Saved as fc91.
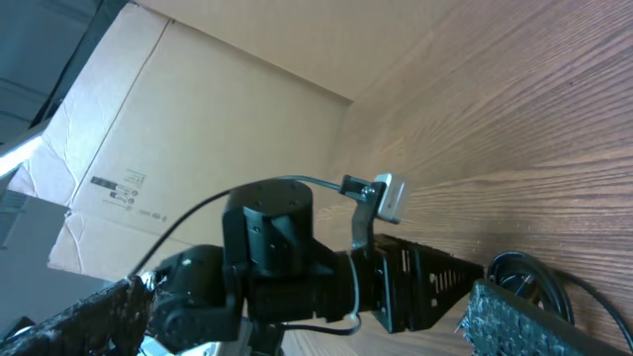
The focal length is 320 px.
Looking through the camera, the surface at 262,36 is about 877 millimetres away.
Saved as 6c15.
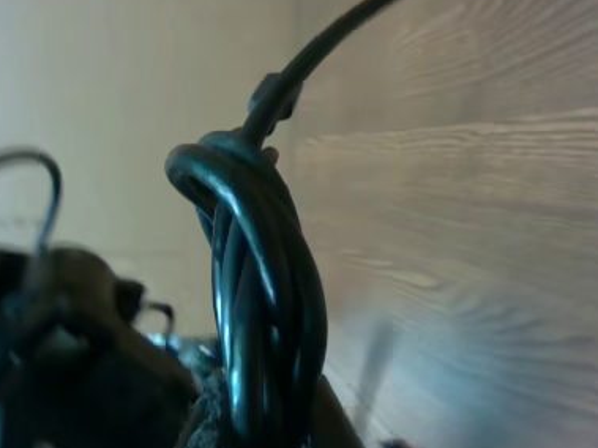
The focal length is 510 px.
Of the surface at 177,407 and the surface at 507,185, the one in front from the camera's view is the surface at 177,407.
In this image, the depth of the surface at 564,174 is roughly 395 millimetres.
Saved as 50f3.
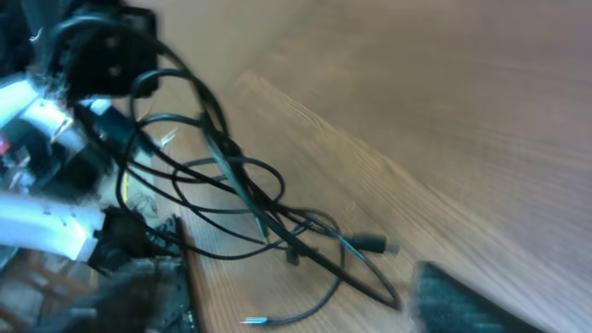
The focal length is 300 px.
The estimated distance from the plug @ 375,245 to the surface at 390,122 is 216 millimetres.
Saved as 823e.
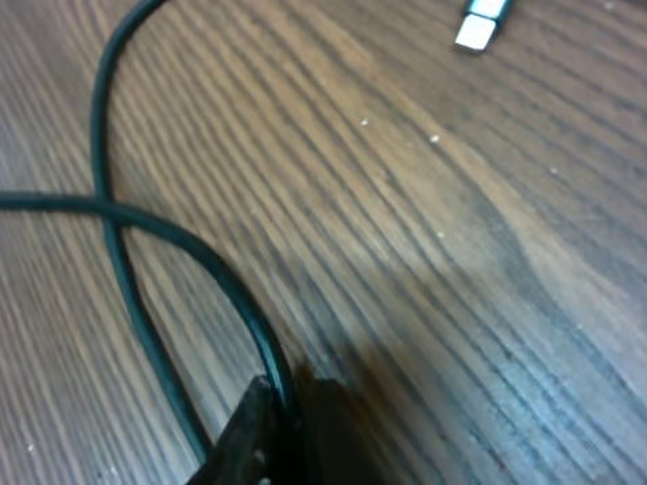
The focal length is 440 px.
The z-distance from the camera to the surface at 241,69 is 133 millimetres.
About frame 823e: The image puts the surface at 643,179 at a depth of 104 millimetres.
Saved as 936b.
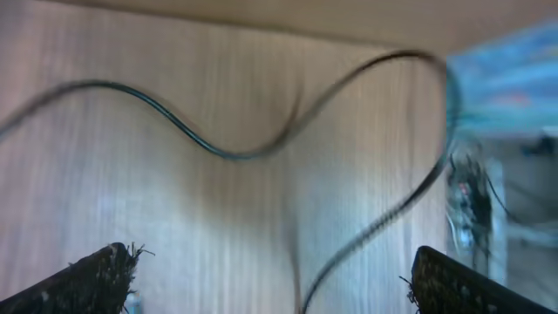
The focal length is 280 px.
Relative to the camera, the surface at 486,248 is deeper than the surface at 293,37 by 48 millimetres.
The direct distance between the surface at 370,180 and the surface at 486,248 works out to 170 millimetres.
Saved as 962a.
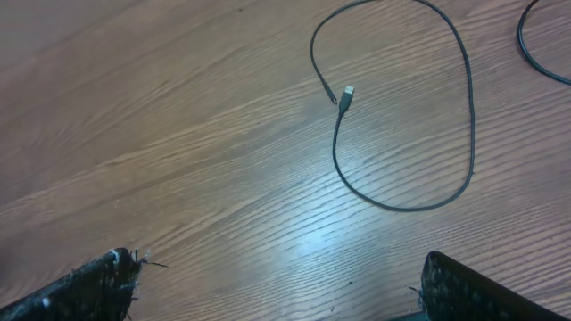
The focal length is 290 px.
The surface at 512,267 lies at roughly 334 millimetres from the camera.
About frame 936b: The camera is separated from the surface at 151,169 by 239 millimetres.
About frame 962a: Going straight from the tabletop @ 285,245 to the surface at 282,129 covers 178 millimetres.
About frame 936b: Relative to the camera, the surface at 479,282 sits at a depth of 68 millimetres.
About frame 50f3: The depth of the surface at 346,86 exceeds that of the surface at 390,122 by 132 millimetres.
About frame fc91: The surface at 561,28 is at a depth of 354 millimetres.
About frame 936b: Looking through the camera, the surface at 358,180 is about 288 millimetres away.
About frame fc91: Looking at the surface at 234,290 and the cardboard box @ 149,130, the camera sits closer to the surface at 234,290.
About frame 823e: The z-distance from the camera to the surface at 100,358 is 112 millimetres.
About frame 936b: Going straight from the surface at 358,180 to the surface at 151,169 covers 196 millimetres.
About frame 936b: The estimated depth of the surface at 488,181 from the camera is 328 millimetres.
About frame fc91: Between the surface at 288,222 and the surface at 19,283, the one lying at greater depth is the surface at 19,283.
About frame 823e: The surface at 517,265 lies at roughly 103 millimetres from the camera.
